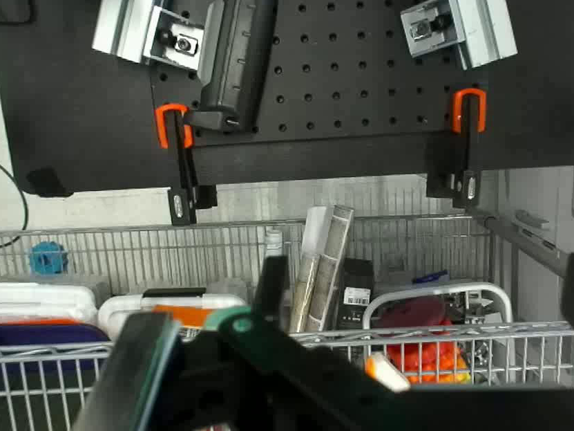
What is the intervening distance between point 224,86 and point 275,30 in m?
0.076

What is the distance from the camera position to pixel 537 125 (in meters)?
0.499

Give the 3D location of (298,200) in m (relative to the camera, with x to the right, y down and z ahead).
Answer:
(0.030, -0.035, 1.241)

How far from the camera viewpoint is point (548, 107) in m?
0.494

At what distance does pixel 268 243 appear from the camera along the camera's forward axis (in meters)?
1.133

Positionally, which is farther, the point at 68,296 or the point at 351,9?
the point at 68,296

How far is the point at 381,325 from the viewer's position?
39.92 inches

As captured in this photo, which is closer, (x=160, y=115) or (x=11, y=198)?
(x=160, y=115)

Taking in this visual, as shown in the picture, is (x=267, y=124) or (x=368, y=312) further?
(x=368, y=312)

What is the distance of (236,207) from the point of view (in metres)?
1.253

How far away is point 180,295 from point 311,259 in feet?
0.954

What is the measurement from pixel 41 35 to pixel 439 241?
2.982 feet

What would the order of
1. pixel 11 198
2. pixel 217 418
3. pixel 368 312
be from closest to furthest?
pixel 217 418
pixel 368 312
pixel 11 198

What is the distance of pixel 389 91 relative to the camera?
0.498m

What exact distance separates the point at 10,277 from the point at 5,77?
0.910 meters

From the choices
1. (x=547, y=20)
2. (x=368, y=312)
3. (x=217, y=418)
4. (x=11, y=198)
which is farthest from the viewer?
(x=11, y=198)

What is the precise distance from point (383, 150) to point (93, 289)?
2.669 ft

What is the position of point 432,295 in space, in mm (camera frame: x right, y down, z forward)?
(304, 166, 1033)

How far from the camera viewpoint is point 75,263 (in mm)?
1294

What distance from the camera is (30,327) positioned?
1.046 metres

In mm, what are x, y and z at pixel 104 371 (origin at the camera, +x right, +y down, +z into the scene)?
(-34, 29, 99)

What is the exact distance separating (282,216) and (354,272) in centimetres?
26.4

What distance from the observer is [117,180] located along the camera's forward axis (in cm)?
53.9
